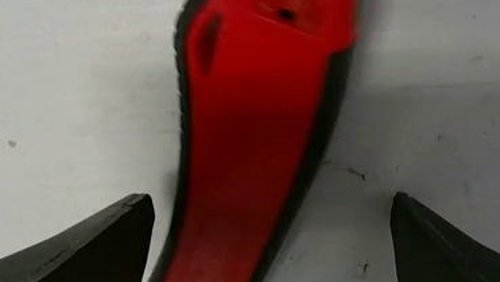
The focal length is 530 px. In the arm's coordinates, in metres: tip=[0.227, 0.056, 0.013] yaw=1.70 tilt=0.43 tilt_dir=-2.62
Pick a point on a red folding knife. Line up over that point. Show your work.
Red folding knife: at (259, 130)
Spot straight below the gripper: (270, 209)
Offset right in the picture ≈ 0.001 m
Offset up in the picture ≈ 0.032 m
Picture right, in the arm's axes = (cos(yaw), sin(yaw)) = (cos(1.70), sin(1.70)) = (-0.129, 0.992)
Picture up, in the arm's axes = (-sin(yaw), cos(yaw)) = (-0.992, -0.129)
Move = offset right · picture right + offset up · picture up = 0.001 · (-0.129, 0.992) + 0.032 · (-0.992, -0.129) = (-0.032, -0.003) m
Goal = tip + move = (0.227, 0.056) + (-0.032, -0.003) = (0.195, 0.053) m
Length of the move = √((-0.032)² + (-0.003)²) = 0.032 m
Lined up already (within 0.02 m)? 0.032 ≥ 0.02, so no
